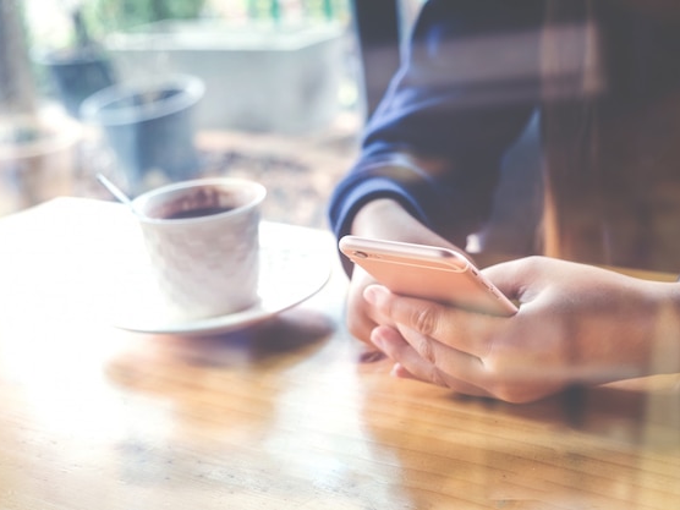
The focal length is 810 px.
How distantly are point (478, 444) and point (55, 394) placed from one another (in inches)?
10.7

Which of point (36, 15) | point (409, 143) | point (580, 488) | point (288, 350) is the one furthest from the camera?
point (36, 15)

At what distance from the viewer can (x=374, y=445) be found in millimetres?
430

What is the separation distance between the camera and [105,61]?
239cm

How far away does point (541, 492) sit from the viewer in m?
0.38

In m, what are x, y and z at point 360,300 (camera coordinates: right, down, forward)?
(0.01, 0.03, 0.54)

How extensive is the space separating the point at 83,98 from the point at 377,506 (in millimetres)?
2235

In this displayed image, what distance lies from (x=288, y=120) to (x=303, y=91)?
0.10 meters

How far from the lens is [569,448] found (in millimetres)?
414

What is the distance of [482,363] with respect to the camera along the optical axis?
0.46 meters

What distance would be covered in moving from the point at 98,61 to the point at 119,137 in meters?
0.60

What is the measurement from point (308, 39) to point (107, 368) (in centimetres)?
182

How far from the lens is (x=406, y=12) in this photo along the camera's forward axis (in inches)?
46.8

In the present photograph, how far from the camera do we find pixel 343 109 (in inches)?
84.0

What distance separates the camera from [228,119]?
7.30 ft

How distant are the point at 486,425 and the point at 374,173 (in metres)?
0.27

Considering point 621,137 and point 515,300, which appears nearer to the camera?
point 515,300

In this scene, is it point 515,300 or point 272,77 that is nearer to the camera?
point 515,300

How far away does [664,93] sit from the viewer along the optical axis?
785mm

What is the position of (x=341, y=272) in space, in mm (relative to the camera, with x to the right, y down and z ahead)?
(1, 14, 651)

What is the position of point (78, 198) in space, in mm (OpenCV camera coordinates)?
(-281, -61, 869)

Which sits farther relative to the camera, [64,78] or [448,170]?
[64,78]

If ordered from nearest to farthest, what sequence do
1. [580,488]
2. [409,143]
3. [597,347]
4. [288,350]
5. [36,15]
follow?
[580,488]
[597,347]
[288,350]
[409,143]
[36,15]
